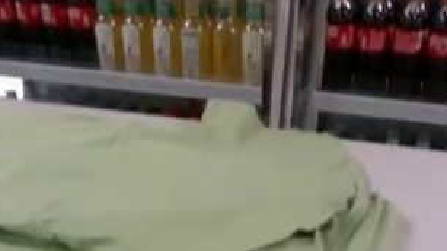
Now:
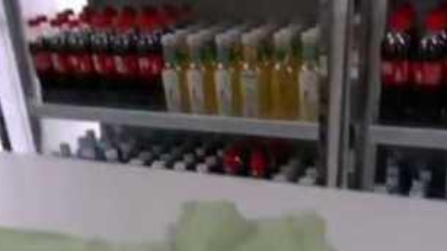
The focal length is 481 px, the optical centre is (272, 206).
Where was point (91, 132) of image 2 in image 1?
[11, 91]
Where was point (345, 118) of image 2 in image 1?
[289, 83]
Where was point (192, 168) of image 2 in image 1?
hidden
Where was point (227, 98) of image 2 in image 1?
[166, 57]
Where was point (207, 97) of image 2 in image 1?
[144, 54]
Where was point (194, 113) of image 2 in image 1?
[129, 71]
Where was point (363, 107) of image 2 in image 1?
[306, 73]
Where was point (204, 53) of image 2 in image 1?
[142, 7]
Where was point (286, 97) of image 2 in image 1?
[228, 58]
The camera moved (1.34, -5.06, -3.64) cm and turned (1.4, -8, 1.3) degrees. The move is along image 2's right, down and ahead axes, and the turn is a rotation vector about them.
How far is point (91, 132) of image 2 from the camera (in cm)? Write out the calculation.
Match in image 1: (11, 91)
Lens distortion: small
Corrected for the turn = (11, 91) rotated by (-1.4, 8, -1.3) degrees = (91, 115)
Disparity in y = 115 - 132 = -17 px
Pixels from centre = 115 - 206 = -91 px
Depth = (focal length × move down - pixels from centre × move ahead) / disparity = (481 × (-5.06) - (-91) × (-3.64)) / (-17) = (-2433.86 - 331.24) / (-17) = -2765.1 / (-17) = 162.7 cm
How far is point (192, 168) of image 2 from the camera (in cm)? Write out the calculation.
Match in image 1: hidden, so can't triangulate
Depth by eye ≈ 136.8 cm
